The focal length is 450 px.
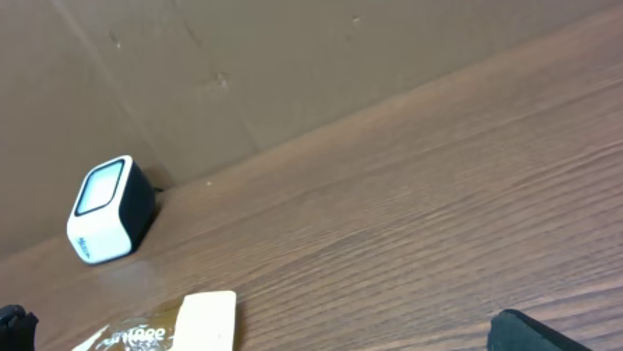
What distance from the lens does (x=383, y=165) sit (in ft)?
1.59

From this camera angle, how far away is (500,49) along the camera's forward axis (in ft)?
1.89

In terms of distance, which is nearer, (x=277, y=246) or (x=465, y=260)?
(x=465, y=260)

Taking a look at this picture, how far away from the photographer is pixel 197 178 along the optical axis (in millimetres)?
682

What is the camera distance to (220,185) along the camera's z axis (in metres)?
0.62

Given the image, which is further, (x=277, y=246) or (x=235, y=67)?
(x=235, y=67)

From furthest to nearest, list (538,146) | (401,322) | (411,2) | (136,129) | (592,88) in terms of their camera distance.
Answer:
(136,129) → (411,2) → (592,88) → (538,146) → (401,322)

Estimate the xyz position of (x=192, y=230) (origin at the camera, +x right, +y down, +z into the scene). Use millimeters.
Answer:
(-148, 67, 549)

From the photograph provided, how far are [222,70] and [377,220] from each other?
0.31 m

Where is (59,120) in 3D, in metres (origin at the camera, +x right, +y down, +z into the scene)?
(-0.376, -0.081, 0.642)

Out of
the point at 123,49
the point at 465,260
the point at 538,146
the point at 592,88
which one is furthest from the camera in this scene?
the point at 123,49

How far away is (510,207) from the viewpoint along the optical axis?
1.175ft

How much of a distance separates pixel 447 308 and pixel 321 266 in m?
0.12

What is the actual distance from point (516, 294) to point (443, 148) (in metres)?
0.19

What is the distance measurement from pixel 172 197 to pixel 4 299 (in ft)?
0.93

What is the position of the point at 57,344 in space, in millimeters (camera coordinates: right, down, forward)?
(-273, 182, 468)

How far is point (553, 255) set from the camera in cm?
30.7

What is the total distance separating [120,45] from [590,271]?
0.56 meters

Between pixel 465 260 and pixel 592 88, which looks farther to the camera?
pixel 592 88

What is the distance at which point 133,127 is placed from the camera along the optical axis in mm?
644

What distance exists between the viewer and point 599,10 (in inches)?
21.63

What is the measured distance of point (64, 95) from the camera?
61.9cm

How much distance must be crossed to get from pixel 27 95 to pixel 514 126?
0.63 metres
